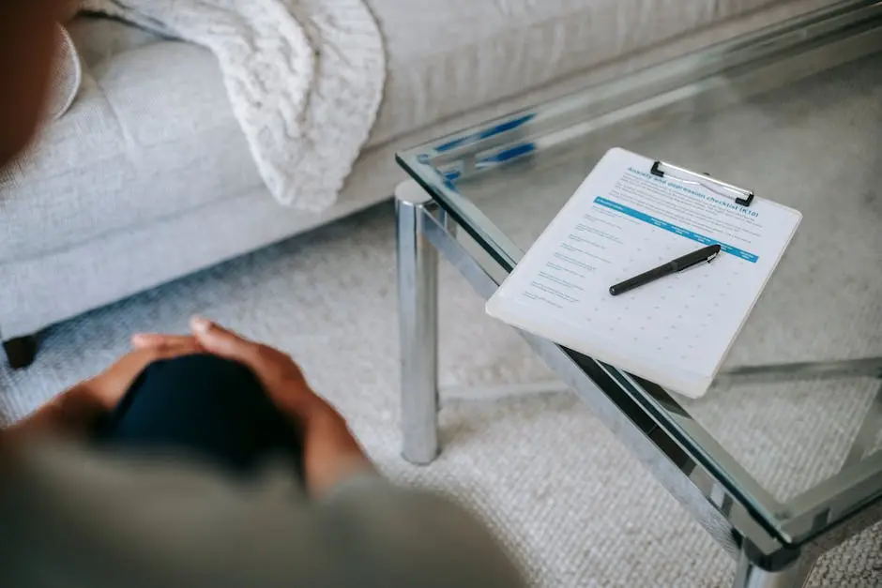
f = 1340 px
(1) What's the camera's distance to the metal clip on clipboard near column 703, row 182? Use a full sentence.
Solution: The metal clip on clipboard near column 703, row 182 appears at a camera distance of 4.7 ft.
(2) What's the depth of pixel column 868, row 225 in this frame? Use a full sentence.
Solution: From where the picture was taken, pixel column 868, row 225 is about 4.8 ft away.
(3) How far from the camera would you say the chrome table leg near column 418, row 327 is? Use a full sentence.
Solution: The range from the camera to the chrome table leg near column 418, row 327 is 5.1 ft.
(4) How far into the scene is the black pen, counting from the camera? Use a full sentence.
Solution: In this image, the depth of the black pen is roughly 4.3 ft.
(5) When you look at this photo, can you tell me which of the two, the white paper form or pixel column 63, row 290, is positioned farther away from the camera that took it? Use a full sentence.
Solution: Of the white paper form and pixel column 63, row 290, the one sitting further away is pixel column 63, row 290.
